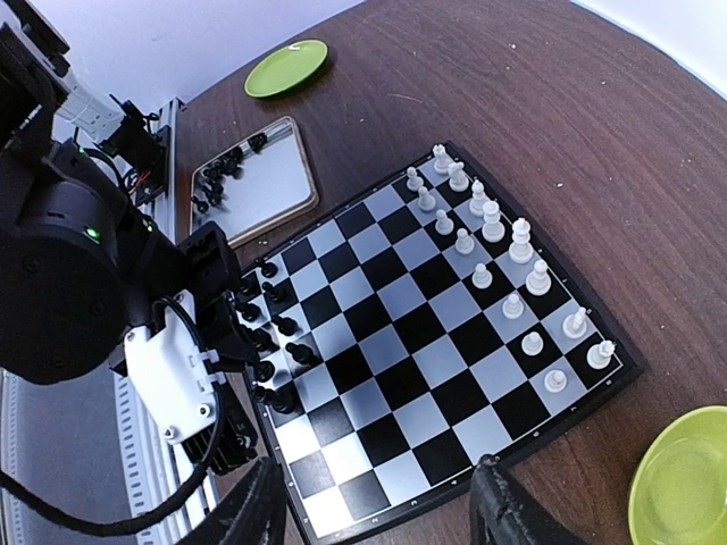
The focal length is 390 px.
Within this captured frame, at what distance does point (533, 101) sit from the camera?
1.259 feet

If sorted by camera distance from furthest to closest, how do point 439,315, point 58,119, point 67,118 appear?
point 58,119 → point 67,118 → point 439,315

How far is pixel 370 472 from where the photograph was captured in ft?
0.832

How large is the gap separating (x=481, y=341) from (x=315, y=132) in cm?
34.0

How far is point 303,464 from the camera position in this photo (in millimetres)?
271

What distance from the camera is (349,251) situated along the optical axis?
1.145ft

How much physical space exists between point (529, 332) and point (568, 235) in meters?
0.101

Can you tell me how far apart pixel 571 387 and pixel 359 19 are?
672mm

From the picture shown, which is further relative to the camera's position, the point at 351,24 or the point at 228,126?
the point at 351,24

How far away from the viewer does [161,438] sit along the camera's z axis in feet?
1.113

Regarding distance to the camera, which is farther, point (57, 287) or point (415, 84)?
point (415, 84)

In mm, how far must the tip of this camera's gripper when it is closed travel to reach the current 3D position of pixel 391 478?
182

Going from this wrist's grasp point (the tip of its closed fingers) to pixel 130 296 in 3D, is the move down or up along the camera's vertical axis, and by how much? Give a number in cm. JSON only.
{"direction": "up", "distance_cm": 4.1}

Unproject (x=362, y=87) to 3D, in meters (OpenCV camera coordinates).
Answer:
(-0.009, -0.249, 0.489)

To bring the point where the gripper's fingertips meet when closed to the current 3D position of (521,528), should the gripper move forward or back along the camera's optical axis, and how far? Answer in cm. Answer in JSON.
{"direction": "back", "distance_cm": 3.5}

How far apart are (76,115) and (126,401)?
1.280 ft

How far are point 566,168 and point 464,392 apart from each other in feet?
0.767

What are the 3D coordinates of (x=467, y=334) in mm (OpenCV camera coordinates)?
(73, 48, 279)

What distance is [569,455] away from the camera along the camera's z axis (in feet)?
0.747

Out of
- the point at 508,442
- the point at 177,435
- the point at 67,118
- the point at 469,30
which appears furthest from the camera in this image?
the point at 469,30

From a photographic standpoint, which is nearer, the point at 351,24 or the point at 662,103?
the point at 662,103

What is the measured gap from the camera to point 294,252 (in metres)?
0.369

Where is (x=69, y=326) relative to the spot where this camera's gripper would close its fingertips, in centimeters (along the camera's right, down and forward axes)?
(-9.9, -3.6, 0.6)

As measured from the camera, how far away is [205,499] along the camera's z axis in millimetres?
297

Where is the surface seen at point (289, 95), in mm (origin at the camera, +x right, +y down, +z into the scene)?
(-123, -266, 543)

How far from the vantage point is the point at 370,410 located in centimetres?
27.6

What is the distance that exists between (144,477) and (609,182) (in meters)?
0.555
